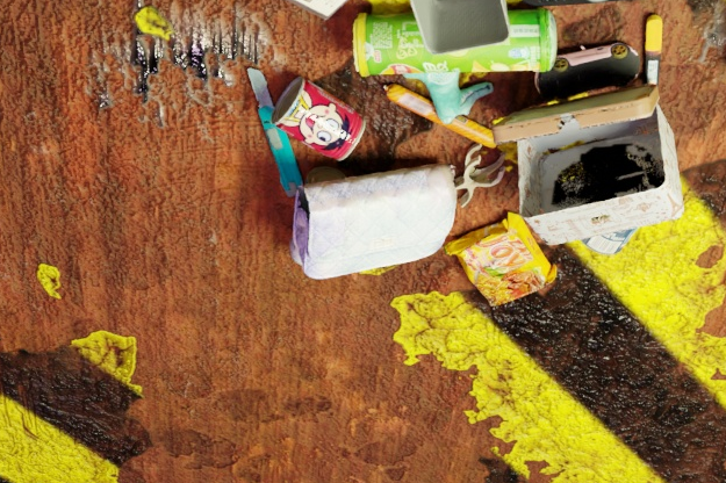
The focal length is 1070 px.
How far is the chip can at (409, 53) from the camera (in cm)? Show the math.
Edge pixels: (353, 44), (557, 40)
Actual size across the line of sight ≈ 22.6 cm
Size in the image = √((557 − 353)² + (44 − 40)²) = 204 px
Distance from the camera = focal length × actual size ÷ size in the image = 1070 × 22.6 ÷ 204 = 118.5 cm
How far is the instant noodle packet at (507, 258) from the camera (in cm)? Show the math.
Edge pixels: (481, 228), (526, 295)
Actual size across the line of sight ≈ 10.7 cm
Size in the image = √((526 − 481)² + (295 − 228)²) = 81 px
Distance from the camera = focal length × actual size ÷ size in the image = 1070 × 10.7 ÷ 81 = 141.3 cm
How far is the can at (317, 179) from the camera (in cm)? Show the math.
Edge pixels: (337, 167), (292, 259)
Actual size across the line of sight ≈ 13.0 cm
Size in the image = √((337 − 292)² + (259 − 167)²) = 102 px
Distance from the camera = focal length × actual size ÷ size in the image = 1070 × 13.0 ÷ 102 = 136.4 cm
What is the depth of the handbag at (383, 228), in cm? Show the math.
Edge pixels: (292, 236), (457, 208)
Actual size across the line of sight ≈ 20.4 cm
Size in the image = √((457 − 292)² + (236 − 208)²) = 167 px
Distance from the camera = focal length × actual size ÷ size in the image = 1070 × 20.4 ÷ 167 = 130.7 cm
